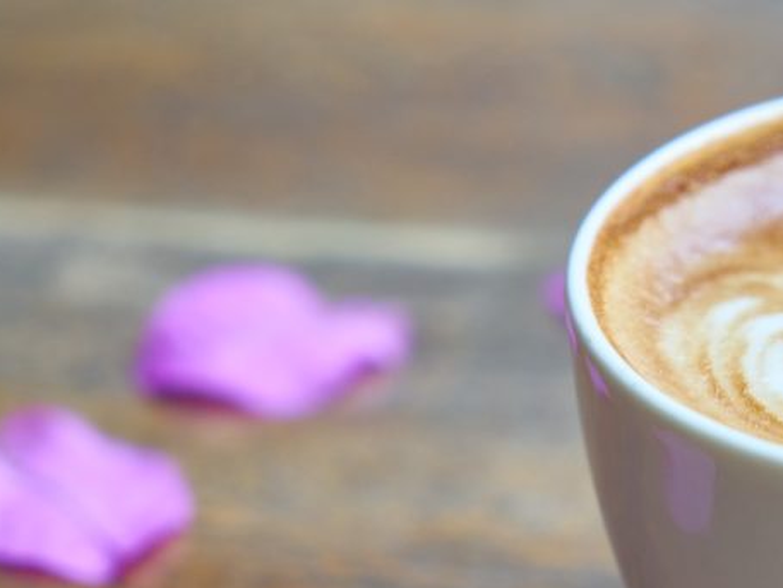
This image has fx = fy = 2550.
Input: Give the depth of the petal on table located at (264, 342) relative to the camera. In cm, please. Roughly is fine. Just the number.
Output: 38
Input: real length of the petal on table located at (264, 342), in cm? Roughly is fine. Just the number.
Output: 4
